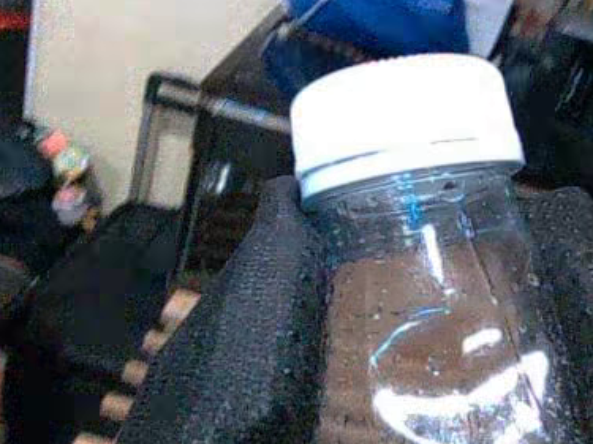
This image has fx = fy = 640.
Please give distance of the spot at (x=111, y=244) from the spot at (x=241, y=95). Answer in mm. The vector from the spot at (x=111, y=244) to the spot at (x=241, y=95) has a length of 583mm.
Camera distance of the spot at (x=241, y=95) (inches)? Relative to the camera, the spot at (x=241, y=95) sits at a depth of 26.0in.
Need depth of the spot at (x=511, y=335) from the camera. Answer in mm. The spot at (x=511, y=335) appears at a camera distance of 76mm.
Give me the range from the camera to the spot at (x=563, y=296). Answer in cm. The z-distance from the camera to the spot at (x=563, y=296) is 7.7cm.
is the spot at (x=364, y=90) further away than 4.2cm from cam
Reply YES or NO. YES
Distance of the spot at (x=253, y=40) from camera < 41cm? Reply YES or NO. NO
